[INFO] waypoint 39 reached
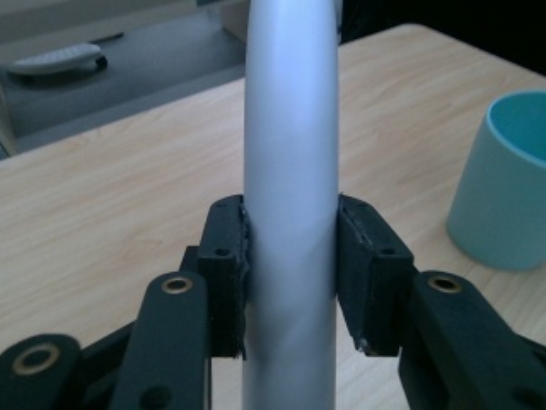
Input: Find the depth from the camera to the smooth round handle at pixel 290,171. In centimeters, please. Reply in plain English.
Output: That's 9 cm.
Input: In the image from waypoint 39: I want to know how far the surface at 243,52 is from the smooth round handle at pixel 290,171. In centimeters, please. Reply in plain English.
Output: I'd say 185 cm.
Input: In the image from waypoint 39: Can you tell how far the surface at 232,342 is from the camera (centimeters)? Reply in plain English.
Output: 8 cm, roughly.
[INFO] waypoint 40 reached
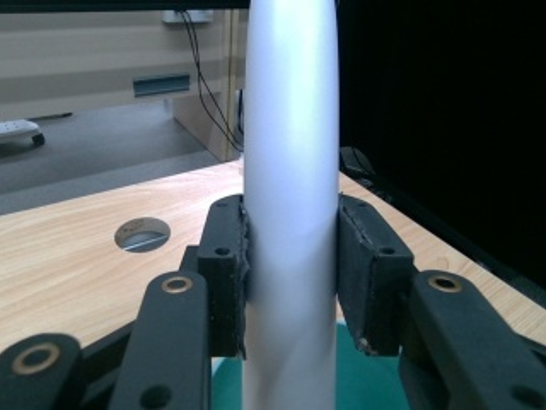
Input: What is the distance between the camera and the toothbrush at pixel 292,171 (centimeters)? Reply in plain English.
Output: Close to 8 cm.
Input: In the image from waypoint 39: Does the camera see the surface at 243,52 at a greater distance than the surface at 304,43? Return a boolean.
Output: true
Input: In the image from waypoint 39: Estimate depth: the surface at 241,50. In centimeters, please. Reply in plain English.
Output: About 179 cm from the camera.
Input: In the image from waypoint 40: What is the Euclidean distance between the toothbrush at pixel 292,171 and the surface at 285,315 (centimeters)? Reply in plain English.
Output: It's about 3 cm.
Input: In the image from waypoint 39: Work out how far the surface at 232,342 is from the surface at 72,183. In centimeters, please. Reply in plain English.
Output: About 33 cm, straight-line.
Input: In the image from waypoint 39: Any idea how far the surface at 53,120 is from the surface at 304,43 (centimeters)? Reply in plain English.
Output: Just about 162 cm.
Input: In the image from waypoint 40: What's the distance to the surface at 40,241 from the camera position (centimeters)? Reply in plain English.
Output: It's roughly 31 cm from the lens.
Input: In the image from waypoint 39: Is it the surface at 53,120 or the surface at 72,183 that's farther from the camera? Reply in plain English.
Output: The surface at 53,120 is more distant.
